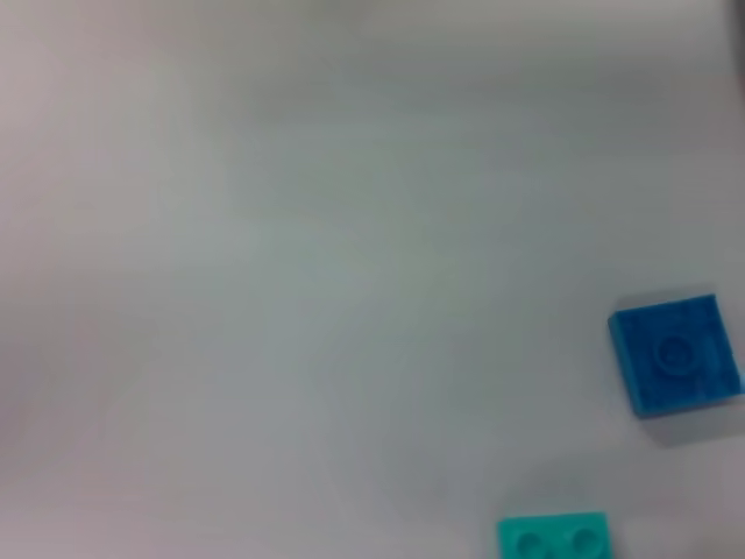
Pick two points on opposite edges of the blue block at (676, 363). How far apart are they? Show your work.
True size ≈ 3.5 cm
Edge pixels: (661, 303), (688, 410)
Apparent size = √((688 − 661)² + (410 − 303)²) = 110 px
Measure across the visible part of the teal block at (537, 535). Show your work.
True size ≈ 3.2 cm
Edge pixels: (497, 535), (610, 535)
Apparent size = 610 − 497 = 113 px
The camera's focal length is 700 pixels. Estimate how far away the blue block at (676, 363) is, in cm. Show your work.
Depth = focal length × true size / apparent size = 700 × 3.5 / 110 = 22.3 cm
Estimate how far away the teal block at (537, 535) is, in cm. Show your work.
Depth = focal length × true size / apparent size = 700 × 3.2 / 113 = 19.8 cm
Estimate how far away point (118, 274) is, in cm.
24.9
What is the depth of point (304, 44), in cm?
27.7
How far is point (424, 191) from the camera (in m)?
0.254
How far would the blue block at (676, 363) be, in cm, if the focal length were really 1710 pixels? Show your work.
Depth = focal length × true size / apparent size = 1710 × 3.5 / 110 = 54.4 cm
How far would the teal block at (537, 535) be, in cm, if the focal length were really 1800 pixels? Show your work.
Depth = focal length × true size / apparent size = 1800 × 3.2 / 113 = 51.0 cm
